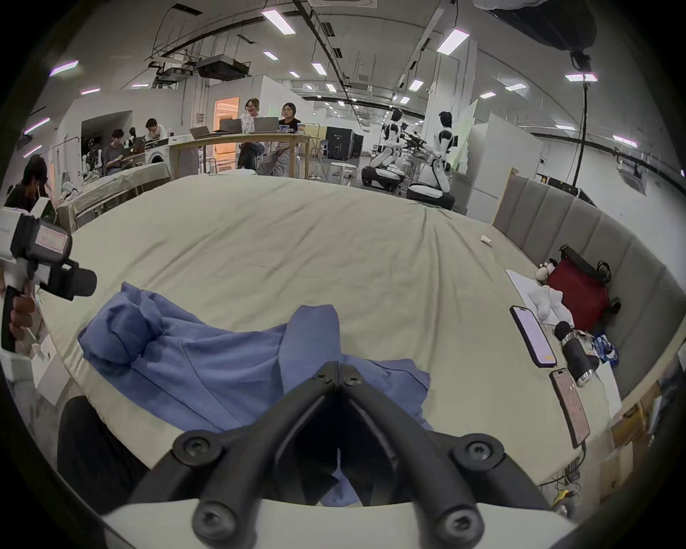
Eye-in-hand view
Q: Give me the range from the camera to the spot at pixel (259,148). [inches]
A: roughly 90.8in
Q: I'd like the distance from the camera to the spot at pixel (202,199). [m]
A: roughly 0.609m
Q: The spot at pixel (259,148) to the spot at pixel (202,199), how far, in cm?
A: roughly 232.4cm
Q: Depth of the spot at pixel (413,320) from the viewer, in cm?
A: roughly 29.2cm
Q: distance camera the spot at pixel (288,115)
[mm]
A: roughly 1976mm
